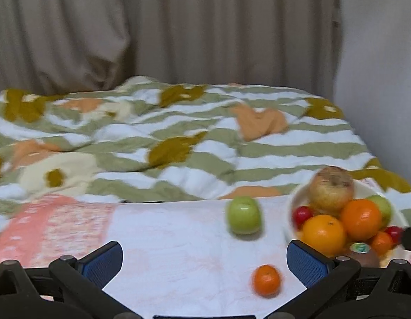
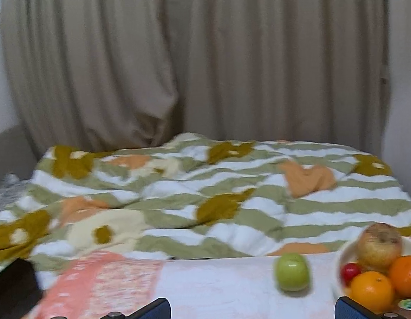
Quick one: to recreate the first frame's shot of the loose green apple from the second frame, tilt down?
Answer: Yes.
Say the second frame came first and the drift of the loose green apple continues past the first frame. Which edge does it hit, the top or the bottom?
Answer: The top.
